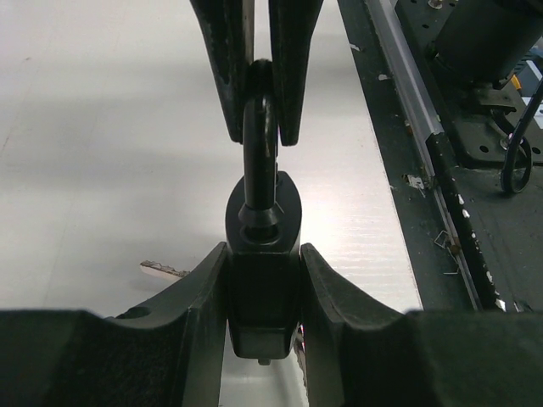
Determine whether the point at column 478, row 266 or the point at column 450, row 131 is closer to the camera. point at column 478, row 266
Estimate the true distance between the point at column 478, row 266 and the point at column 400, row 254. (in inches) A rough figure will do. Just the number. 2
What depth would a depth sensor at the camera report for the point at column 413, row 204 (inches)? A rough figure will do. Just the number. 9
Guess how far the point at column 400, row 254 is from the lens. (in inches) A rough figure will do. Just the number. 7
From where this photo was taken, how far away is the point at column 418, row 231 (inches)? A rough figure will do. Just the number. 9
